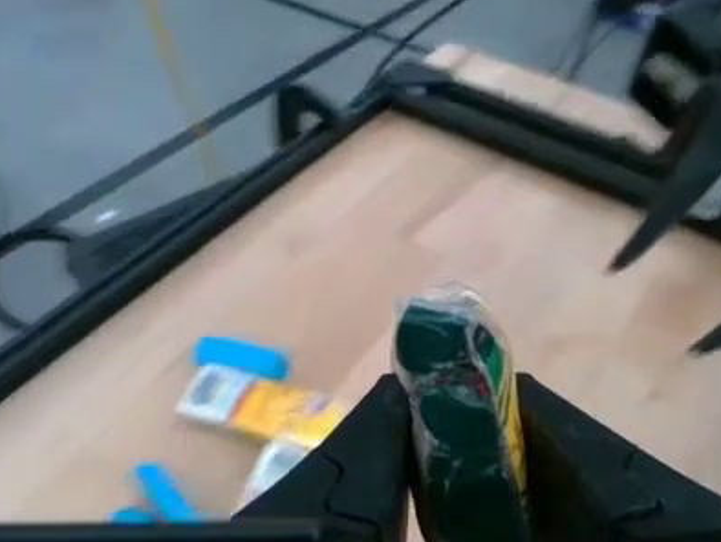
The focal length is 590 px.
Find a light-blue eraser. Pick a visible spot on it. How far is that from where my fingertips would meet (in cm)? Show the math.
Where the fingertips would meet: pixel (451, 395), depth ≈ 11.0 cm
Light-blue eraser: pixel (231, 352), depth ≈ 37.6 cm
Forward = object depth - fingertip depth = 37.6 - 11.0 = 26.6 cm
Right of the fingertips ≈ -11.5 cm
Down from the fingertips ≈ 2.0 cm
Total distance = √(forward² + right² + down²) = √(26.6² + (-11.5)² + 2.0²) = 29.0 cm
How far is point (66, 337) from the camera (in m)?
0.378
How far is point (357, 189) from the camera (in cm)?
51.5
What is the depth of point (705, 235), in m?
0.505
